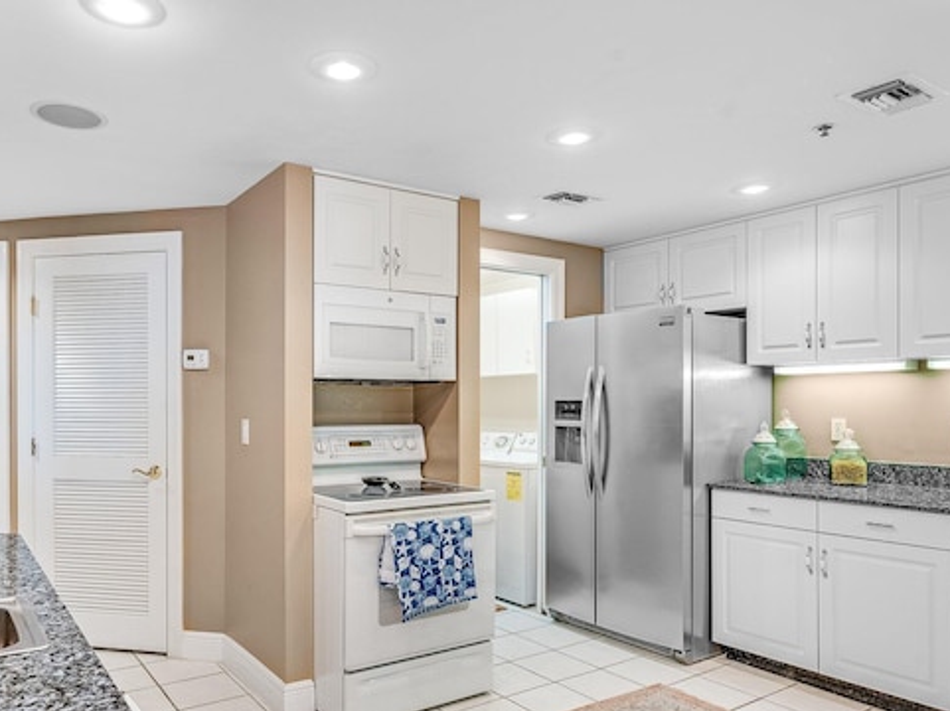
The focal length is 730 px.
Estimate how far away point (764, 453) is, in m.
3.72
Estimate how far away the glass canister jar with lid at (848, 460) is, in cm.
354.1
